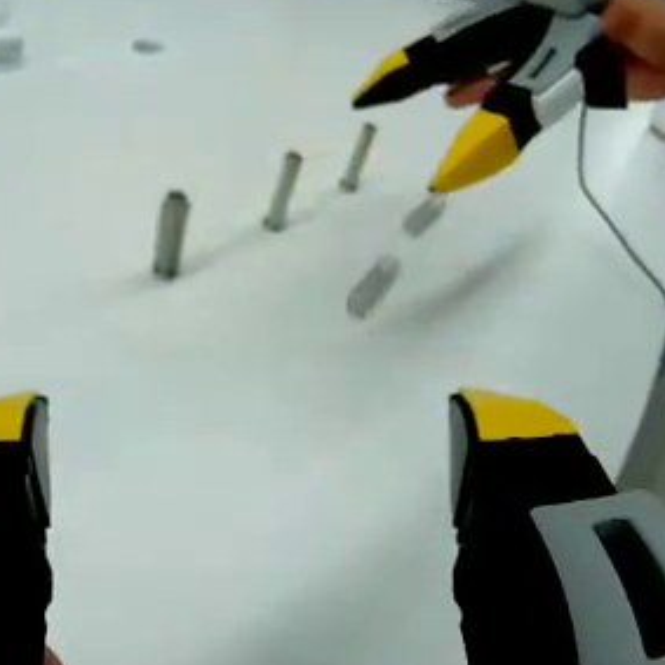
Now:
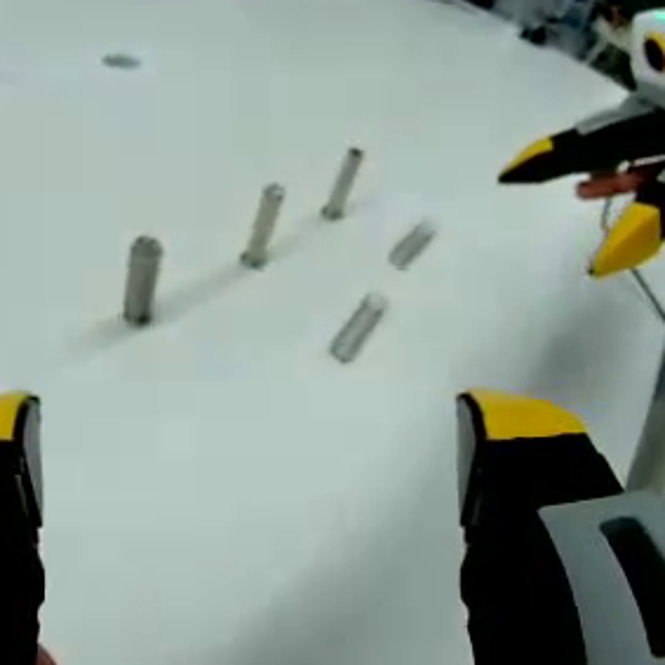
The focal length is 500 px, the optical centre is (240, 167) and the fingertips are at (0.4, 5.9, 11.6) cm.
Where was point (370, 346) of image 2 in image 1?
[387, 307]
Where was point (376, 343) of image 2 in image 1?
[392, 305]
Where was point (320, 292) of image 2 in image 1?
[338, 255]
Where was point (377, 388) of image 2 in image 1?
[395, 354]
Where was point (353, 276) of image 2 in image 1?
[369, 240]
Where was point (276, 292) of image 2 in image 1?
[296, 254]
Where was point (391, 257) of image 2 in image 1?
[405, 224]
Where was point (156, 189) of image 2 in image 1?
[182, 158]
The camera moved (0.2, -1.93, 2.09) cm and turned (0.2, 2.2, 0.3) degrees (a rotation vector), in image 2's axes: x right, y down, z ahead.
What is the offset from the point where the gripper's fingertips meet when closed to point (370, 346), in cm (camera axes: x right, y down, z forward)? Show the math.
In image 1: (387, 307)
Lens distortion: too large to triangulate
Depth ≈ 27.7 cm
Right of the camera ≈ 7.7 cm
Down from the camera ≈ 10.7 cm
Offset = (right, down, depth) − fingertips = (7.7, 10.7, 27.7) − (0.4, 5.9, 11.6) = (7.3, 4.8, 16.1) cm
Is that point where the fingertips would close? no
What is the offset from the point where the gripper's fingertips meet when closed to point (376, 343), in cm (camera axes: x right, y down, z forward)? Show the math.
In image 1: (392, 305)
Lens distortion: too large to triangulate
Depth ≈ 28.1 cm
Right of the camera ≈ 8.2 cm
Down from the camera ≈ 10.6 cm
Offset = (right, down, depth) − fingertips = (8.2, 10.6, 28.1) − (0.4, 5.9, 11.6) = (7.8, 4.7, 16.5) cm
Is that point where the fingertips would close? no
